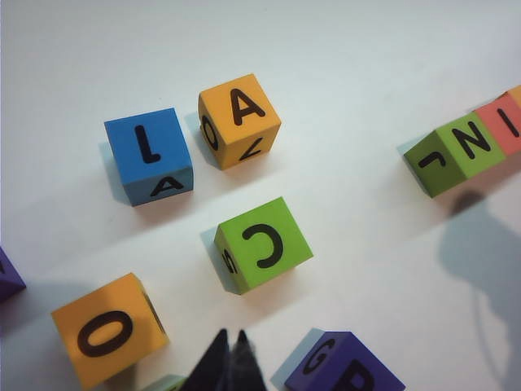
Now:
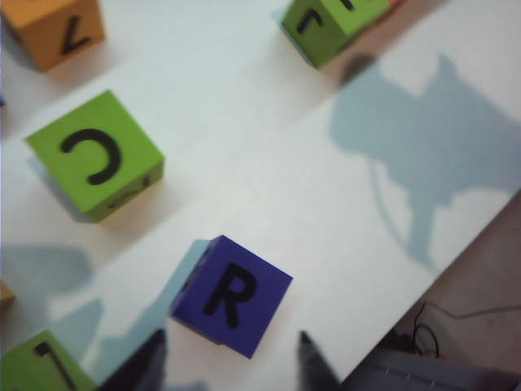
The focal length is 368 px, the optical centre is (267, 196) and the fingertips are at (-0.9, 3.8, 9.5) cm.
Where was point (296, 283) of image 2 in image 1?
out of view
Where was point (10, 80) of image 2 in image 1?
[199, 172]
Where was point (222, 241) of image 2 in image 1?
[350, 337]
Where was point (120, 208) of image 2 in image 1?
[259, 286]
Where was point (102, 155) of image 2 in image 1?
[270, 246]
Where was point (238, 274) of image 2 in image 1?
[359, 370]
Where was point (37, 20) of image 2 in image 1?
[240, 140]
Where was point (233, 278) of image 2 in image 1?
[355, 374]
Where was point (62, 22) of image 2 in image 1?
[252, 141]
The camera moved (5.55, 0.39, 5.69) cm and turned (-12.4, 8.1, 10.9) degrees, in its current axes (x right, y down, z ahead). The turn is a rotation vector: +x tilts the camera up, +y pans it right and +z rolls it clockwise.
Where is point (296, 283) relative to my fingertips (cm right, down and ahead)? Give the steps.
Same point in image 1: out of view, so can't triangulate
Estimated depth ≈ 26.9 cm
Right of the camera = (x − centre x) × depth / focal length = (296 − 267) × 26.9 / 368 = 2.1 cm
Down from the camera = (y − centre y) × depth / focal length = (283 − 196) × 26.9 / 368 = 6.4 cm
From the fingertips = (right, down, depth) − fingertips = (2.1, 6.4, 26.9) − (-0.9, 3.8, 9.5) = (3.0, 2.6, 17.4) cm
Between the fingers? no
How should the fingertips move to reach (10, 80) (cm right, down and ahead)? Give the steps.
Same point in image 1: (199, 172)
Lens distortion: small
Corrected for the turn = (199, 172) rotated by (12.4, -8.1, -10.9) degrees = (128, 107)
Disparity in x = 128 − 10 = 118 px
Pixels from centre = 128 − 267 = -139 px
Depth = (focal length × move right − pixels from centre × move ahead) / disparity = (368 × 5.55 − (-139) × 5.69) / 118 = (2042.4 − (-790.91)) / 118 = 2833.31 / 118 = 24.0 cm
Right of the camera = (x − centre x) × depth / focal length = (10 − 267) × 24.0 / 368 = -16.8 cm
Down from the camera = (y − centre y) × depth / focal length = (80 − 196) × 24.0 / 368 = -7.6 cm
From the fingertips = (right, down, depth) − fingertips = (-16.8, -7.6, 24.0) − (-0.9, 3.8, 9.5) = (-15.9, -11.4, 14.5) cm
Between the fingers? no
